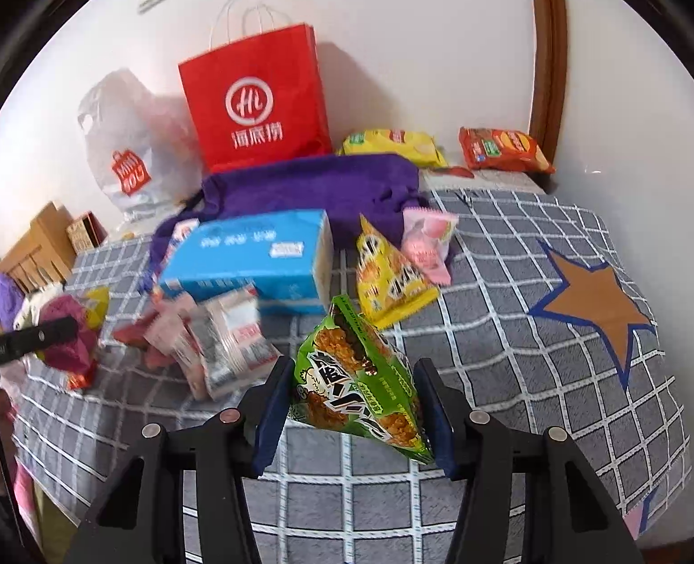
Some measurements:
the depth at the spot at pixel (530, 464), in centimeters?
5.2
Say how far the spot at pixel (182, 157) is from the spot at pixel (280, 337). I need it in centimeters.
43.1
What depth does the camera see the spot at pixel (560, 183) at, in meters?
0.447
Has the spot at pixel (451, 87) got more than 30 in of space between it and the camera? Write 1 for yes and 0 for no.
0
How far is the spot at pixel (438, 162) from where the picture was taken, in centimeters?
41.9
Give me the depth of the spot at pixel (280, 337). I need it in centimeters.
22.3
